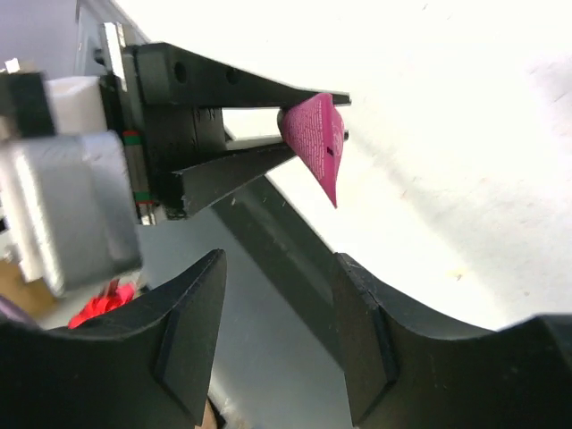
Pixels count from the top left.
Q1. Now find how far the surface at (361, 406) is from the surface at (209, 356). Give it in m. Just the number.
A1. 0.050

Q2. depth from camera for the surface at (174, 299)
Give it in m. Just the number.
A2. 0.088

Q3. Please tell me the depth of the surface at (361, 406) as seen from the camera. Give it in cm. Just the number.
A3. 9.3

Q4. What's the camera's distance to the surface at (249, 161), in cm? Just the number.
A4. 17.6

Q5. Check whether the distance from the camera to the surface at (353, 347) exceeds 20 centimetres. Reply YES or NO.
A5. NO

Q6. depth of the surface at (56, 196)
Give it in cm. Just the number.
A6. 8.7

